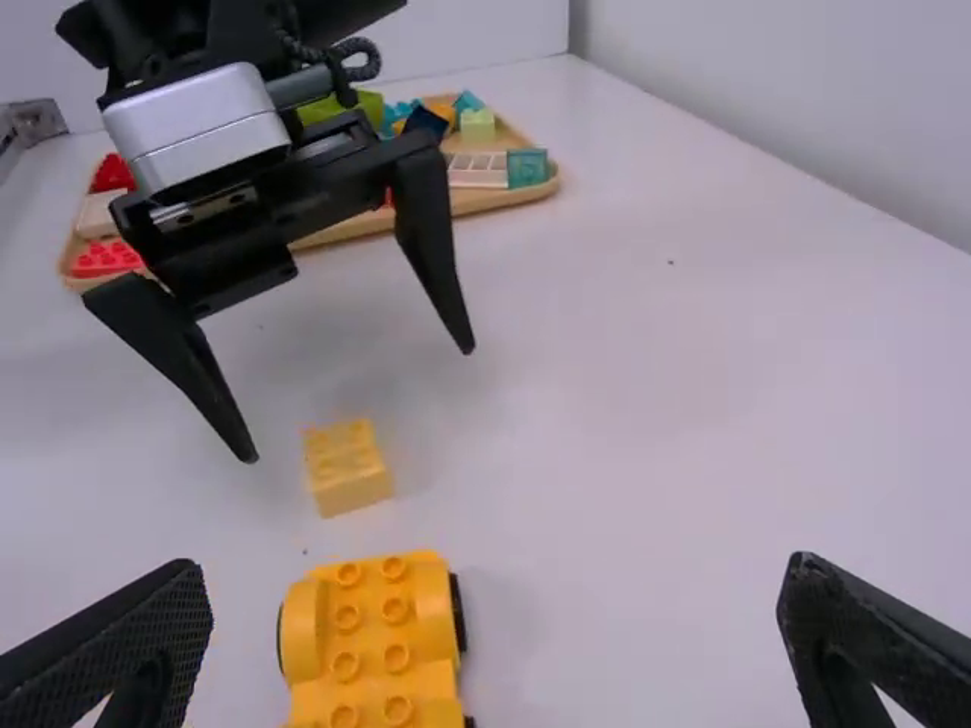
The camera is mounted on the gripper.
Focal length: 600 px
With the gripper opened to 10 mm, will the lighter yellow block at 349,478 fit between the fingers? Nope.
